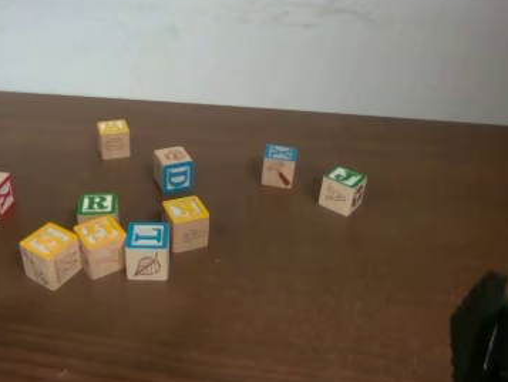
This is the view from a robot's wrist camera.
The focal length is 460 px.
Am I to the right of the blue-faced cube at pixel (148, 234), meaning I should slide left? -> Yep
For the yellow block at pixel (187, 210), what's the left/right correction for the gripper in mm? -> Left 7 millimetres
How far does the TCP still need to travel forward to reach the level of the blue-faced cube at pixel (148, 234) in mm? -> About 213 millimetres
Determine the axial distance between the fingertips and the yellow block at pixel (187, 210). (in mm) -> About 245 millimetres
